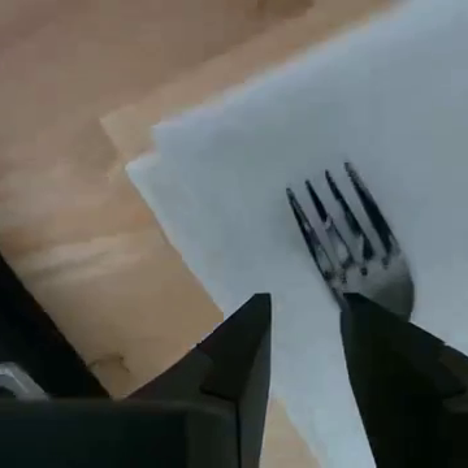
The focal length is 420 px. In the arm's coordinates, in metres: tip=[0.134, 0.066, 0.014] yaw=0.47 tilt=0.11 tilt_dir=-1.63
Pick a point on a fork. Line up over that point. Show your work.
Fork: pixel (356, 241)
Spot straight below the gripper: (305, 263)
Gap right in the picture ≈ 0.015 m
Gap up in the picture ≈ 0.008 m
Picture right, in the arm's axes = (cos(yaw), sin(yaw)) = (cos(0.47), sin(0.47)) = (0.892, 0.453)
Picture up, in the arm's axes = (-sin(yaw), cos(yaw)) = (-0.453, 0.892)
Move = gap right × picture right + gap up × picture up = 0.015 × (0.892, 0.453) + 0.008 × (-0.453, 0.892) = (0.010, 0.014) m
Goal = tip + move = (0.134, 0.066) + (0.010, 0.014) = (0.144, 0.080) m
Distance to move = √(0.010² + 0.014²) = 0.017 m
Lined up already (within 0.02 m)? 0.017 < 0.02, so yes
